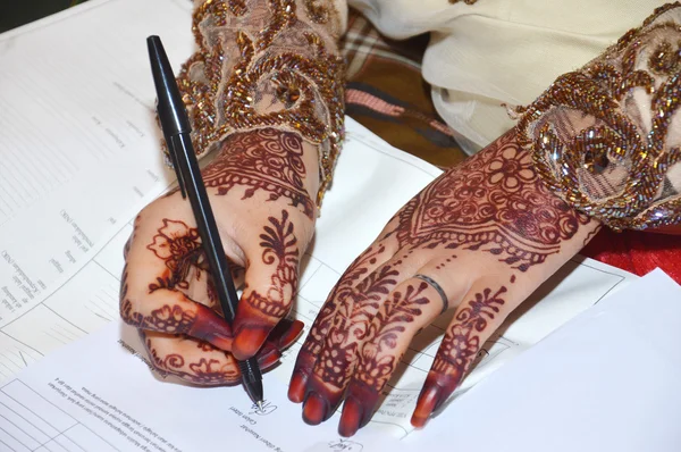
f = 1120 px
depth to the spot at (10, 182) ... 0.532 meters
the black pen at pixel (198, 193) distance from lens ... 0.423 meters
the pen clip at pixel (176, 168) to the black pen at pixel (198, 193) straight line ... 0.017 meters
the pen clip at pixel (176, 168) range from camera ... 0.433 meters
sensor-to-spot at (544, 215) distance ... 0.456 meters
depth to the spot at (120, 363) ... 0.464 meters
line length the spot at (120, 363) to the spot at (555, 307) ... 0.182 meters
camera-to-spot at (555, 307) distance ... 0.471 meters
